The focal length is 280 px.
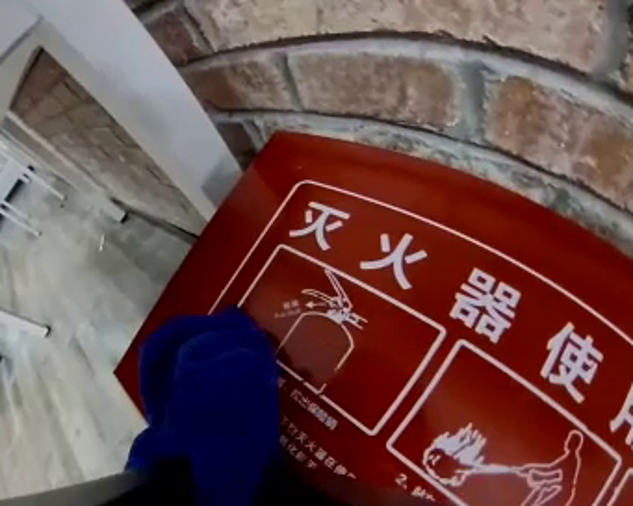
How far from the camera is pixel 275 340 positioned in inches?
4.62

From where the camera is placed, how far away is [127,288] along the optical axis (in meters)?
0.922

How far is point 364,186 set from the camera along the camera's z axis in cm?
14.3

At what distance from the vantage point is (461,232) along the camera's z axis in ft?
0.393

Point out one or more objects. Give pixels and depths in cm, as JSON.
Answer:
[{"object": "cloth", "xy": [212, 399], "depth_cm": 8.1}]

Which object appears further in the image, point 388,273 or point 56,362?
point 56,362

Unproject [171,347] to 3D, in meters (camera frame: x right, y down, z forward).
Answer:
(-0.058, 0.038, 0.100)

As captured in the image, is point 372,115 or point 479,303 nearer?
point 479,303

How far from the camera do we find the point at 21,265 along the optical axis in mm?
1454

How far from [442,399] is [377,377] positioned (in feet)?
0.081

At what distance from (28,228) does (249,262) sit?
2889 mm

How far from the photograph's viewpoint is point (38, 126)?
0.666 meters

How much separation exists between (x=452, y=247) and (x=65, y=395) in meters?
1.292

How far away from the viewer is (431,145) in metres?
0.192

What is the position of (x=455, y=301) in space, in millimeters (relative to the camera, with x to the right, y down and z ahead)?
(53, 16, 108)

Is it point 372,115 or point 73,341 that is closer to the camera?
point 372,115

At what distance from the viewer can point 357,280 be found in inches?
4.77

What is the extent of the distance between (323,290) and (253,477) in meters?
0.079
